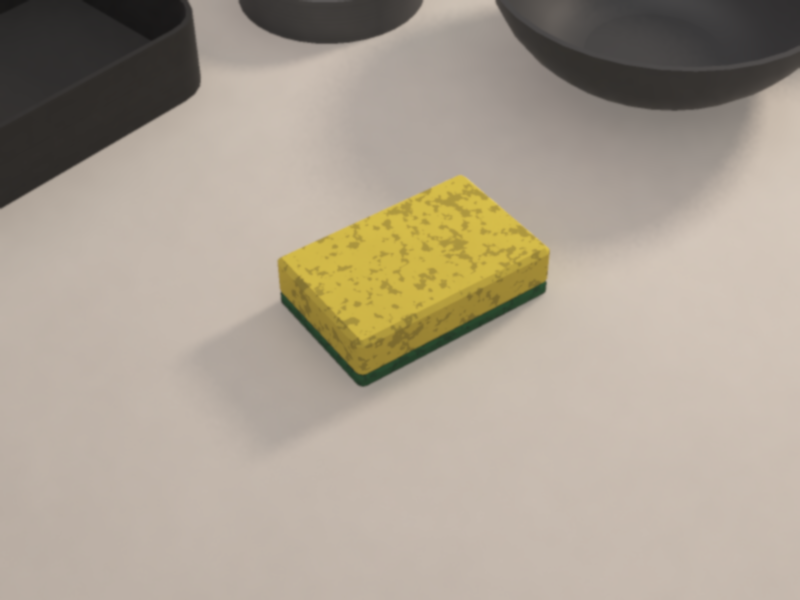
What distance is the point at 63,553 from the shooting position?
0.46m

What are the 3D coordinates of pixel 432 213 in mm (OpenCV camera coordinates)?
(13, -35, 550)

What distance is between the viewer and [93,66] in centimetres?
66.1

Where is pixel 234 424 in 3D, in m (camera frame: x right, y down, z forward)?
(-0.061, 0.046, 0.503)

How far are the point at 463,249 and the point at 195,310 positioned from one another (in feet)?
0.36

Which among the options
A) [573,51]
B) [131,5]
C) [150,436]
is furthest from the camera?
[131,5]

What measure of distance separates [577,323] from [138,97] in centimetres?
22.9

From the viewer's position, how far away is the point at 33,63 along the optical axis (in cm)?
66.3

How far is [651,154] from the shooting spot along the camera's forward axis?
24.23 inches

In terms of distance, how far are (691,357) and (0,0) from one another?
15.53 inches

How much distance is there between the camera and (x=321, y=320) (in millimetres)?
518

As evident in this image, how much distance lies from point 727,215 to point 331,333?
0.19 meters

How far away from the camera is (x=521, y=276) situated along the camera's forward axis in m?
0.53

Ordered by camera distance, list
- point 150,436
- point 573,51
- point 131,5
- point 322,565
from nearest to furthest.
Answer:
point 322,565, point 150,436, point 573,51, point 131,5

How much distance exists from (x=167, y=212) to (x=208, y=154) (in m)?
0.04

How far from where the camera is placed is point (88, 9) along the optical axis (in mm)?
697

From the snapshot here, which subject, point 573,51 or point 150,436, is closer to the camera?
point 150,436

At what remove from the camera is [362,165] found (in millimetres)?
611

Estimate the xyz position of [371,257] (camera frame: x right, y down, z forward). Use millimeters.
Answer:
(-11, -17, 531)

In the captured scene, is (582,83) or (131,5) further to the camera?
(131,5)

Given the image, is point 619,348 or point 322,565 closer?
point 322,565

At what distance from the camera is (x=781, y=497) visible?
0.48 m

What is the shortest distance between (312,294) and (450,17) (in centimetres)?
23.5
